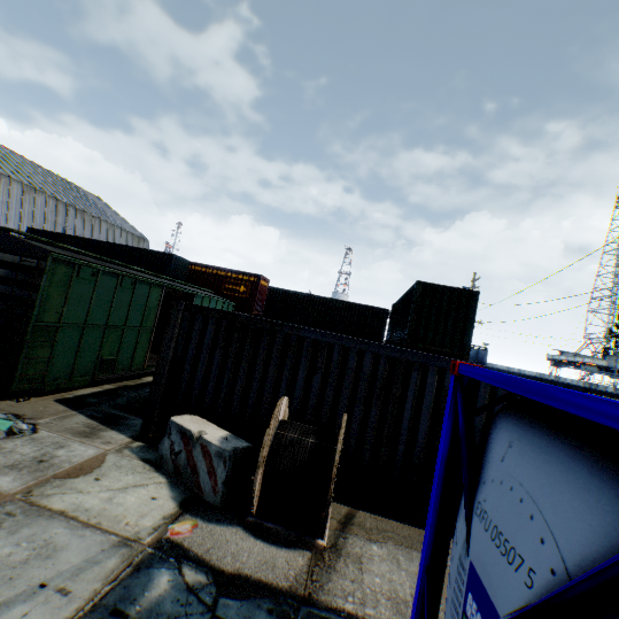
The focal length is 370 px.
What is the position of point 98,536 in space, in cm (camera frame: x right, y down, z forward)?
(-261, 278, 456)

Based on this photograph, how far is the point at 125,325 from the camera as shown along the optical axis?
11.4 meters

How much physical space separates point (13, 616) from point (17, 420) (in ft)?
16.7

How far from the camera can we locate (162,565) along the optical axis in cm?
437

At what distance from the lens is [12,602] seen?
343 centimetres

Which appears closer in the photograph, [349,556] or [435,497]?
[435,497]

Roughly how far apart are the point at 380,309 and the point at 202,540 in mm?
29047

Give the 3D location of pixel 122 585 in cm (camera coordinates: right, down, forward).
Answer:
(-198, 288, 395)

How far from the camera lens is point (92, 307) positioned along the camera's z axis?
31.9 ft

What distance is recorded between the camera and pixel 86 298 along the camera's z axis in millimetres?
9516

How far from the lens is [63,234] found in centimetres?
2582

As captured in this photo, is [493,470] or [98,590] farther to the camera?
[98,590]

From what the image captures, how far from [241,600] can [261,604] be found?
0.71 ft

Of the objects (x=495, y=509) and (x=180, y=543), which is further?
(x=180, y=543)

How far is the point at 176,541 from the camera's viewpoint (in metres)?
4.84

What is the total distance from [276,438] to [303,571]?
165 centimetres

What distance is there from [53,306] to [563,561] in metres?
10.0

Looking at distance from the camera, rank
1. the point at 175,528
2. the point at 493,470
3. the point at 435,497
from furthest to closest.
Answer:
the point at 175,528
the point at 435,497
the point at 493,470

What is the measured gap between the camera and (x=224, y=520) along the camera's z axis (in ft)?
18.3

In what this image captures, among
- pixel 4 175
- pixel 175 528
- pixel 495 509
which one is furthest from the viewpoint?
pixel 4 175

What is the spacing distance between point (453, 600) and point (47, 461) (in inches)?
248

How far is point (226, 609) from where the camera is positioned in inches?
157

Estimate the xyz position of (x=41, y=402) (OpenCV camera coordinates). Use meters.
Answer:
(-6.34, 2.18, 8.51)
